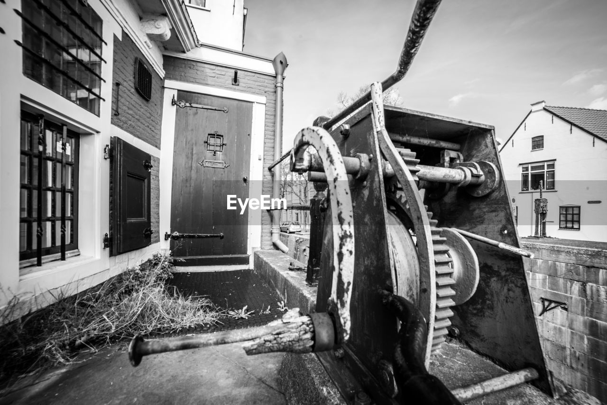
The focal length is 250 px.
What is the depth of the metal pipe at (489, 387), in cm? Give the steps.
Edges: (455, 397), (537, 372)
Real size ≈ 36.7 cm
Size in the image = √((537 - 455)² + (397 - 372)²) = 86 px
Distance = focal length · real size / size in the image = 250 · 36.7 / 86 = 106.7 cm
